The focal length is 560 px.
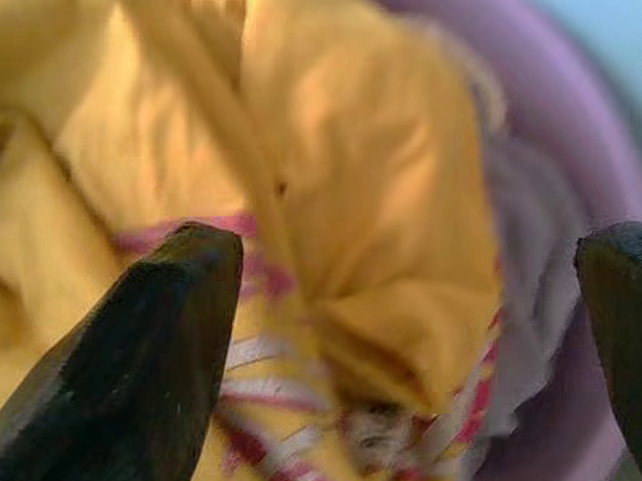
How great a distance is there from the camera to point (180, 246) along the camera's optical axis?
92mm

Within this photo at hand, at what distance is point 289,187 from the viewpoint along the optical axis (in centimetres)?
17.8

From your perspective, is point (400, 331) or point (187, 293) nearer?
point (187, 293)

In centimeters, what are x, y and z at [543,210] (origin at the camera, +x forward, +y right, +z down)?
(25.9, 10.6, -1.4)

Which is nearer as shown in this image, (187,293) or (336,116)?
(187,293)

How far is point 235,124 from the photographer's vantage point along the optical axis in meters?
0.168

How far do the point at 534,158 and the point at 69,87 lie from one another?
0.712 feet

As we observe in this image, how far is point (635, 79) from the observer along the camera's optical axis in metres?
0.282

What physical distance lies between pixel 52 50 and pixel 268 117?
0.063 m

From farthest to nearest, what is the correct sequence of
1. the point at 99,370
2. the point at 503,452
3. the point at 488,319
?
the point at 503,452, the point at 488,319, the point at 99,370

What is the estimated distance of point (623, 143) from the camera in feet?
0.843

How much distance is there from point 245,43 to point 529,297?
0.157 metres

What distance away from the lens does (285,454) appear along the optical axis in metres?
0.147

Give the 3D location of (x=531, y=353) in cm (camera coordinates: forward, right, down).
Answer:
(23.0, 8.8, 4.7)

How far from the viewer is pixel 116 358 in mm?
65

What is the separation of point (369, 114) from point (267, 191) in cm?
4.5

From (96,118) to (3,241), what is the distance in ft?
0.134

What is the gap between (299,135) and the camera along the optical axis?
7.00 inches

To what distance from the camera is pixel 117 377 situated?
2.48 inches

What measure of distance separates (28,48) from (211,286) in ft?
0.385

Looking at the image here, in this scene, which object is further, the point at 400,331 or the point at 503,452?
the point at 503,452

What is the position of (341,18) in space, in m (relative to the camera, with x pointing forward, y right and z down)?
(0.199, 0.007, -0.081)

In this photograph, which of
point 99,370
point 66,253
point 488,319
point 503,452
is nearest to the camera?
point 99,370
